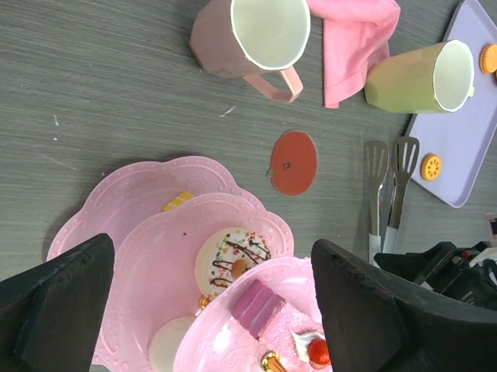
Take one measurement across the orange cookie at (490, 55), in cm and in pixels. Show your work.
Actual size ≈ 4.7 cm
Edges: (490, 44), (490, 72)
Size in pixels = 72 − 44 = 28 px
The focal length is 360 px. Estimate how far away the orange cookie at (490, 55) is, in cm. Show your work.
Depth = focal length × actual size ÷ size in pixels = 360 × 4.7 ÷ 28 = 60.4 cm
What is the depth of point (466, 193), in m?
0.667
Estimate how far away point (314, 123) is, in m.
0.484
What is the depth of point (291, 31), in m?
0.324
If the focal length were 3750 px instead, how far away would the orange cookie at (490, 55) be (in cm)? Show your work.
Depth = focal length × actual size ÷ size in pixels = 3750 × 4.7 ÷ 28 = 629.5 cm
